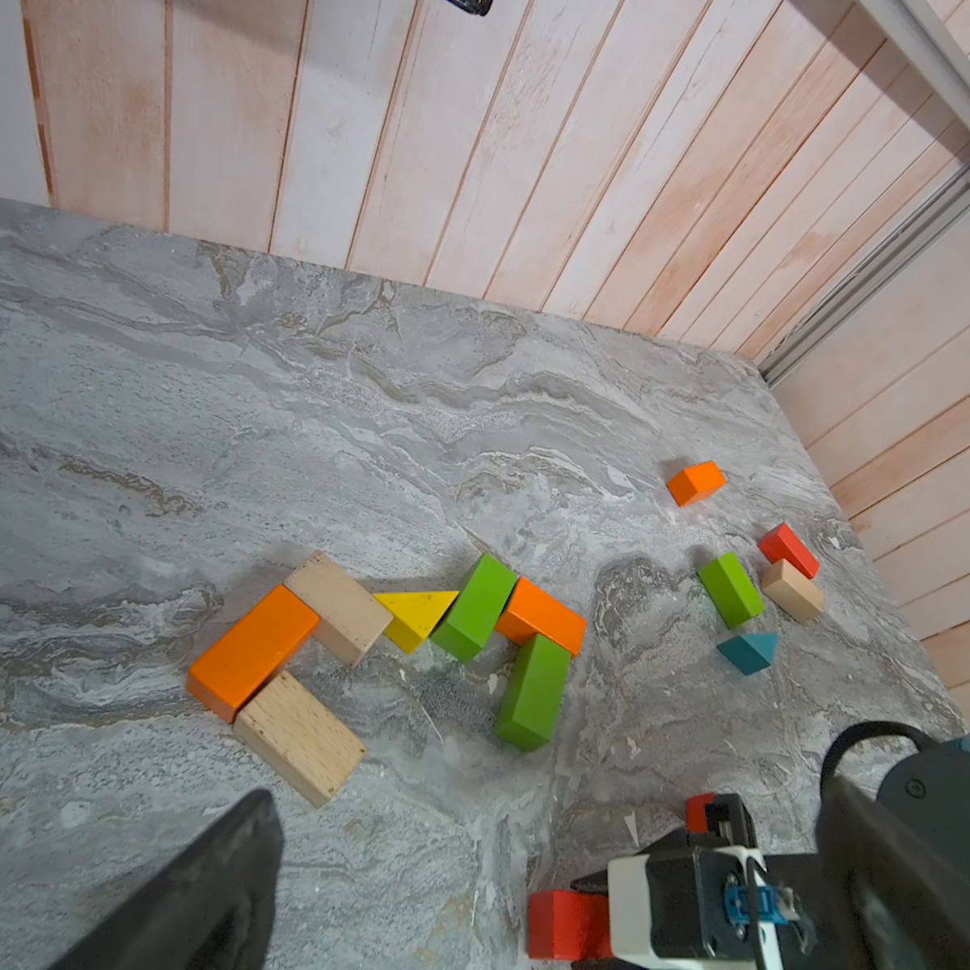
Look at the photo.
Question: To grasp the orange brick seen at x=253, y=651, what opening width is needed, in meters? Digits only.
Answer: 0.031

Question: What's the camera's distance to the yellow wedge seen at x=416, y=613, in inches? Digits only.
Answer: 13.0

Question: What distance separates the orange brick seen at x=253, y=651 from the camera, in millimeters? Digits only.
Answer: 276

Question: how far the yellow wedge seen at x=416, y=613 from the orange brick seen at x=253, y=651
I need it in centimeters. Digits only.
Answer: 8.9

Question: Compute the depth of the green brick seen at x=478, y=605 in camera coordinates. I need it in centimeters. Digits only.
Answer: 35.4

